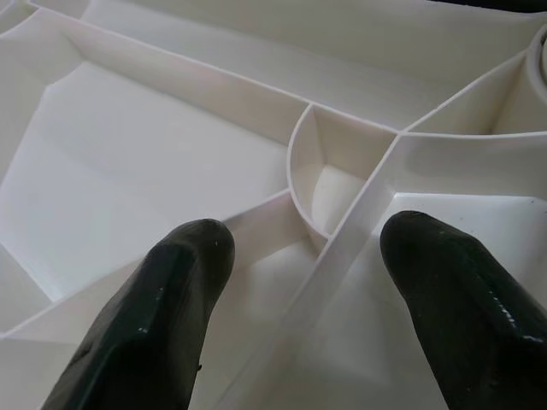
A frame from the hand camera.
### ok so the spot at (186, 114) and the small curved pocket @ (330, 178), which one is further away from the camera in this shot
The spot at (186, 114).

### The small curved pocket @ (330, 178) and the spot at (177, 84): distance? No need to be exact.
99 mm.

### which one closer to camera, the spot at (177, 84) or the spot at (484, 219)?
The spot at (484, 219).

### Please report the distance between the lens and the spot at (438, 286). No need to be exact.
72 mm.

### How far into the scene is the spot at (145, 60), counting from the camera? No need to be exact.
186 mm.

### What depth does the camera see the spot at (67, 188) at? No need to be exact.
182 mm.

### In this photo, does the spot at (50, 147) lie less than 300 mm from the point the shot was taken from?
Yes.

